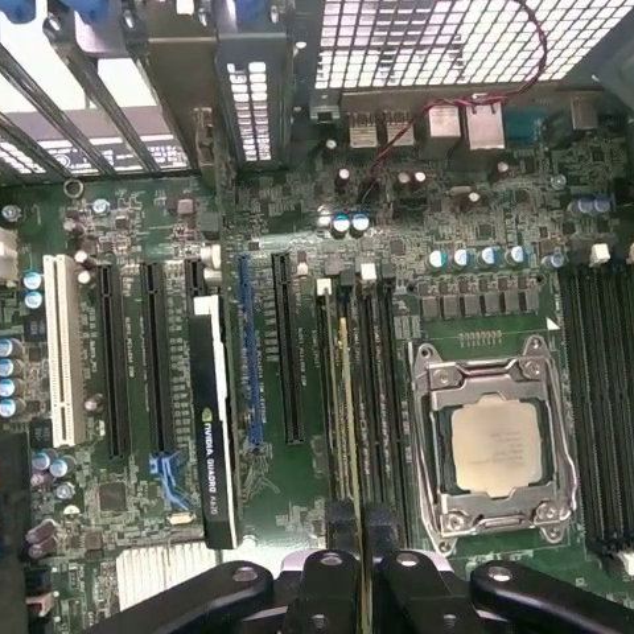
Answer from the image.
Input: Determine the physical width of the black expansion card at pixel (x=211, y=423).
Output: 0.014 m
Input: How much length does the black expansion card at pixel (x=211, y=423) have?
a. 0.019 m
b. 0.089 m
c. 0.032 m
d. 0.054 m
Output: b
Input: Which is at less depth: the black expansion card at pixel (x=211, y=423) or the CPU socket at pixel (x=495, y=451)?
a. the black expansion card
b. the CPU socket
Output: a
